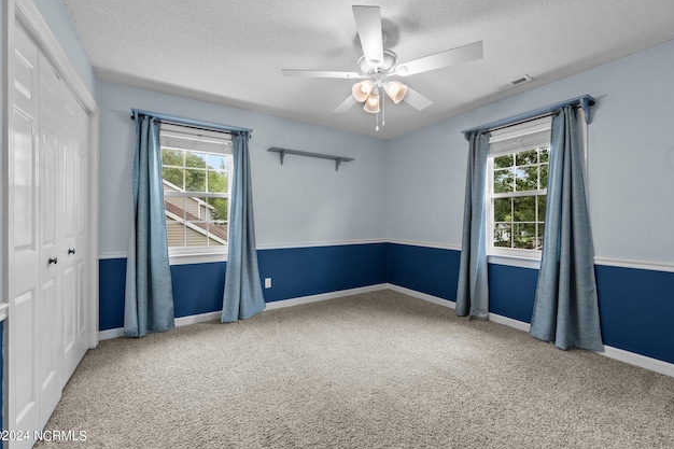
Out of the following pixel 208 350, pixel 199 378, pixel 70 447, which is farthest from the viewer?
pixel 208 350

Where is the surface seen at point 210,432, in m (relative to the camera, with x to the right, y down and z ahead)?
(-0.70, 1.15, 1.63)

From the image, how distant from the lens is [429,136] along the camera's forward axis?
13.8ft

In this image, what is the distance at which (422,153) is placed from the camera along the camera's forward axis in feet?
14.2

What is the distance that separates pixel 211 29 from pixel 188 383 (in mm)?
2536

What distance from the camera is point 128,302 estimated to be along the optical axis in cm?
283

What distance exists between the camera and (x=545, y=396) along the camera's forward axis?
6.45 feet

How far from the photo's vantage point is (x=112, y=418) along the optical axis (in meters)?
1.73

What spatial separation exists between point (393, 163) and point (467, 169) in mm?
1407

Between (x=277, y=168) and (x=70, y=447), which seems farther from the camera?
(x=277, y=168)

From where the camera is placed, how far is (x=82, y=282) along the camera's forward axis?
2.47 metres

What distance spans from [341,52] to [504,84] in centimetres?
171

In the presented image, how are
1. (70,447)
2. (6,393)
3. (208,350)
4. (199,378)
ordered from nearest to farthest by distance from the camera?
(6,393), (70,447), (199,378), (208,350)

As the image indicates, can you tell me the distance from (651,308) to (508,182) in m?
1.66

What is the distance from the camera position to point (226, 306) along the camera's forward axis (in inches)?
131

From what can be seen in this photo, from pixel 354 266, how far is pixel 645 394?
3.18 m

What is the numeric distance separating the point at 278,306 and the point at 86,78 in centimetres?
298

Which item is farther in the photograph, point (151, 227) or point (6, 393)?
point (151, 227)

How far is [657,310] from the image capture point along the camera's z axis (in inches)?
91.7

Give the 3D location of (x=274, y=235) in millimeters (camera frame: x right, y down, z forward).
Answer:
(-825, 143, 3878)

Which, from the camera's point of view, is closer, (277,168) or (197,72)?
(197,72)

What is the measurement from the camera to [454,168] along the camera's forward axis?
3.87 m

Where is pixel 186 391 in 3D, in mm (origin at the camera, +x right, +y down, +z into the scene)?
(-1027, 1142, 2013)
